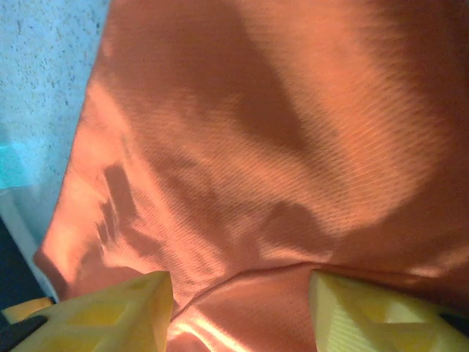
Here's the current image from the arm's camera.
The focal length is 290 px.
The side of the gripper that the wrinkled t-shirt seen at (278, 147) is on is the right.
In the camera picture, the jaws need to travel toward the wrinkled t-shirt seen at (278, 147) by going up.
